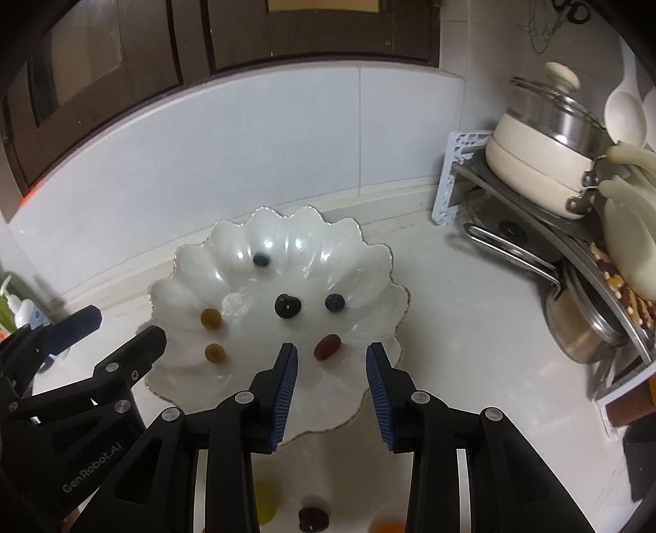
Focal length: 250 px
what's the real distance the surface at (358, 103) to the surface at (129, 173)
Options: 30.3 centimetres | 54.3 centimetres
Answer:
30.3 centimetres
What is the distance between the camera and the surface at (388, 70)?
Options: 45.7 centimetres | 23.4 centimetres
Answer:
23.4 centimetres
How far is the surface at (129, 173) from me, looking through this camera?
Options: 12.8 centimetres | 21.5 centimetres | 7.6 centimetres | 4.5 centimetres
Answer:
21.5 centimetres
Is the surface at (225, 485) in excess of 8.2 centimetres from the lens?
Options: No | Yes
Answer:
No
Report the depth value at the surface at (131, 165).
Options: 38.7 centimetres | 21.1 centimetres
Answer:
21.1 centimetres
